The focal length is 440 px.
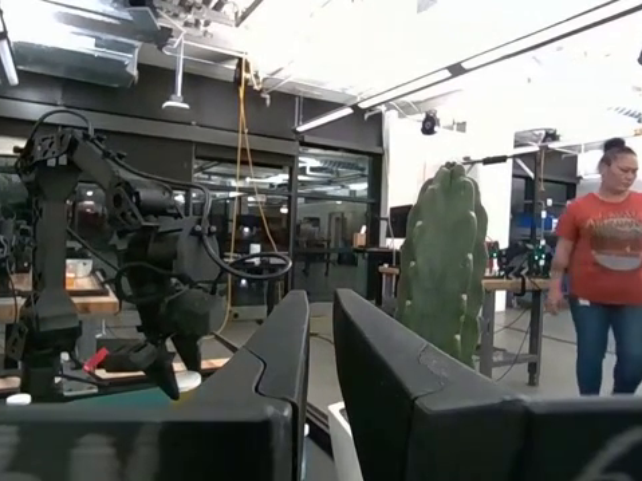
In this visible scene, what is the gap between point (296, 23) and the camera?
3480 millimetres

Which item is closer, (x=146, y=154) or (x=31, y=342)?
(x=31, y=342)

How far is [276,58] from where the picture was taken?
409.9 cm

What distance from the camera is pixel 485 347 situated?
3239 mm

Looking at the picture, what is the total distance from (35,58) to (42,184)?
3.827 m

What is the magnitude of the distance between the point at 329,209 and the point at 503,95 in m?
2.285

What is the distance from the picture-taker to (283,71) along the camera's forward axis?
4.397m

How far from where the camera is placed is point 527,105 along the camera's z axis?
489.4 cm

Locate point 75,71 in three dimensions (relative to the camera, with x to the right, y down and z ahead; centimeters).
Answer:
(-221.2, -152.5, 375.7)

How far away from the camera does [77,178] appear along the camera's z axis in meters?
0.645

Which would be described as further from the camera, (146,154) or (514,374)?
(146,154)

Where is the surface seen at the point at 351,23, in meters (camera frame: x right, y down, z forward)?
(0.237, -1.702, 3.442)

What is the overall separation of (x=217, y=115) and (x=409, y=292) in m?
4.805

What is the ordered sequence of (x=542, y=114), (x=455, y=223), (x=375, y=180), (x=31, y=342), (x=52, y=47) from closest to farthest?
1. (x=455, y=223)
2. (x=31, y=342)
3. (x=52, y=47)
4. (x=542, y=114)
5. (x=375, y=180)

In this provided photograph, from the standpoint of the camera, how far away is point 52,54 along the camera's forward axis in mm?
3489

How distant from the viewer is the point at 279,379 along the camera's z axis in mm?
64

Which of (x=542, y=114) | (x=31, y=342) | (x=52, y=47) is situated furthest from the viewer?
(x=542, y=114)

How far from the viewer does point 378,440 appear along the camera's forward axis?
0.076m

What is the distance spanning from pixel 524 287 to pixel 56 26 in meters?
3.913

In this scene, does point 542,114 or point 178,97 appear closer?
point 178,97

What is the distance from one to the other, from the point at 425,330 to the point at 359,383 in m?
0.278

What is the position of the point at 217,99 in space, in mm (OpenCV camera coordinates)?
(-1151, -1565, 4783)

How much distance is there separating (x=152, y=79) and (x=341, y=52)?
1.981 meters
